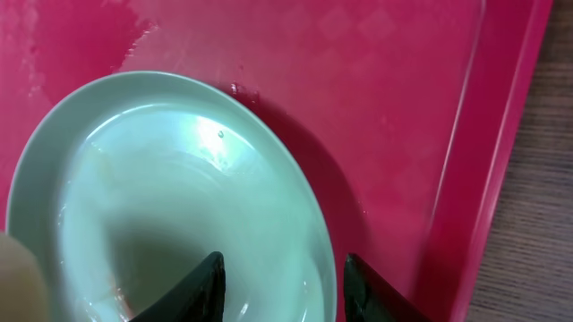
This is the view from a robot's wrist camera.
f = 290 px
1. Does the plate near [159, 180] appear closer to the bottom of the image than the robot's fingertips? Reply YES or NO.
NO.
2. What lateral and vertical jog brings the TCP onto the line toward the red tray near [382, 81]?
Right by 4.1cm, up by 5.1cm.
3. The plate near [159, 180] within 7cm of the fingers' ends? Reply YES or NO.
NO.
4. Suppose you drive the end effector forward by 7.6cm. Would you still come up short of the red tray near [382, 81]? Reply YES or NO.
NO.
